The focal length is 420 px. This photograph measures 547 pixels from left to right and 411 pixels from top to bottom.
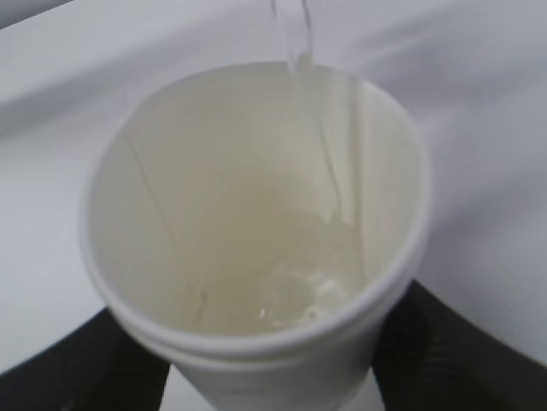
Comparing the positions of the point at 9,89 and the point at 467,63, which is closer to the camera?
the point at 467,63

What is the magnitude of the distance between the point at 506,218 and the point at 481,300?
0.149 ft

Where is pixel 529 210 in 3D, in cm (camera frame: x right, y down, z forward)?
(11.8, 0.9, 19.6)

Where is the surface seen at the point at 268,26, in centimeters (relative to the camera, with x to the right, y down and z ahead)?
(-0.6, -15.5, 40.1)

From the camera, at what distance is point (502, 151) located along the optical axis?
0.737 ft

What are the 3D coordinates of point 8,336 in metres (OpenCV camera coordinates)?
(-0.138, 0.075, 0.218)

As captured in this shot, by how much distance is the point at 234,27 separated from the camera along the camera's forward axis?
1.369 feet

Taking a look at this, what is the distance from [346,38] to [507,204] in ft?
0.676

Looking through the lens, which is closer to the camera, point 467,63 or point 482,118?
point 482,118

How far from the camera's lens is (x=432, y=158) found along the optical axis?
9.16 inches

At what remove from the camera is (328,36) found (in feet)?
1.177

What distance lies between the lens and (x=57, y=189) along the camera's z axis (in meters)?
0.297

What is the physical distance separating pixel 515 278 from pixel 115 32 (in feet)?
1.525

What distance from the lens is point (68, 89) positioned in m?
0.405

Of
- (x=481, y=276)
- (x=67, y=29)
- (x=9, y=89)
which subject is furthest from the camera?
(x=67, y=29)

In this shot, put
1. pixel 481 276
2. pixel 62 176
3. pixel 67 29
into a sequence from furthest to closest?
pixel 67 29
pixel 62 176
pixel 481 276

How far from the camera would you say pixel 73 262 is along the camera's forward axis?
0.800ft

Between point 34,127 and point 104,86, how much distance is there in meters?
0.070

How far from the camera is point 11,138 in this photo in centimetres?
36.4

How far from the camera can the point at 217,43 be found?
40.2 cm

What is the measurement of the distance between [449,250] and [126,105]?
0.282 meters

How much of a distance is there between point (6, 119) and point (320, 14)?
1.006ft

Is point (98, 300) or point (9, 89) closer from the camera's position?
point (98, 300)
